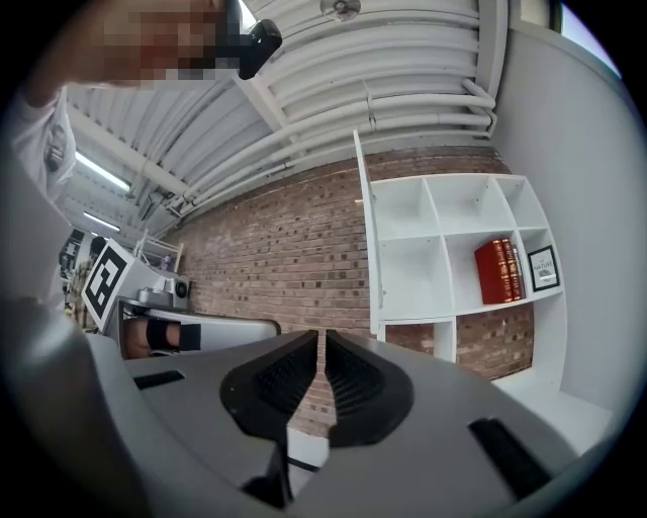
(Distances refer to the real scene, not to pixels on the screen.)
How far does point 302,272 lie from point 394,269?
608 millimetres

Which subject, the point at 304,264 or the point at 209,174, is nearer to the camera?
the point at 304,264

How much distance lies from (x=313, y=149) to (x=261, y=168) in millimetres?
566

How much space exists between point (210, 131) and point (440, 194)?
7.345ft

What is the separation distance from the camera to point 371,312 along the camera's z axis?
28.4cm

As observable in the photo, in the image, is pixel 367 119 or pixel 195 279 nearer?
pixel 367 119

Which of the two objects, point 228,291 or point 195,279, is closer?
point 228,291

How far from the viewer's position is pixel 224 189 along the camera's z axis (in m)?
1.584

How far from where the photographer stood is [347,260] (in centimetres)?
98.0

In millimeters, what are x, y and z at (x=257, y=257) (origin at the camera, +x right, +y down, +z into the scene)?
(-583, 11, 1278)

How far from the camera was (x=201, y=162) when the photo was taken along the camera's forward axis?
1567mm

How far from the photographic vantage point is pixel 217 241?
161.2cm

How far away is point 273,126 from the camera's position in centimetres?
109.8

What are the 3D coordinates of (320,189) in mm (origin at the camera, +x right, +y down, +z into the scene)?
(-23, -575, 1256)

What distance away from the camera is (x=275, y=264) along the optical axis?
46.46 inches

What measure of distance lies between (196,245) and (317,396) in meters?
2.346

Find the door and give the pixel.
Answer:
(371, 234)

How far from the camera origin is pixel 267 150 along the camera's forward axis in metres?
1.312
